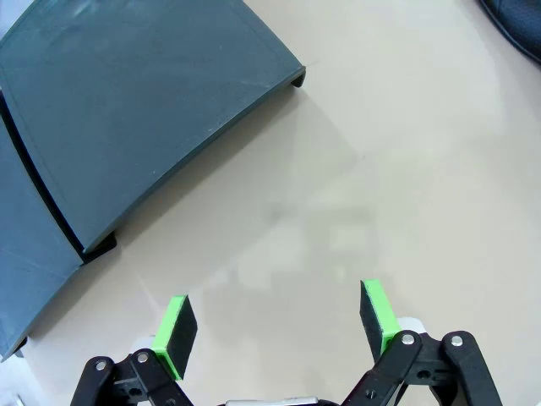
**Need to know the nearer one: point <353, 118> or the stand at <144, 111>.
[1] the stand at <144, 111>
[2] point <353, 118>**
[1]

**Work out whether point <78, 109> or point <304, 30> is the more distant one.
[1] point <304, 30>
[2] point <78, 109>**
[1]

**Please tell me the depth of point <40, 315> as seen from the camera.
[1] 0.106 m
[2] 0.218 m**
[2]

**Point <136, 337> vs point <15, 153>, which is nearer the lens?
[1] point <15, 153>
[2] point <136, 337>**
[1]

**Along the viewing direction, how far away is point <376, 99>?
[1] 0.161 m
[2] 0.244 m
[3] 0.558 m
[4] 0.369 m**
[2]

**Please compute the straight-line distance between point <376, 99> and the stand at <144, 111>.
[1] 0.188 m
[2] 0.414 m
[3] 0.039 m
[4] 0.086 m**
[1]

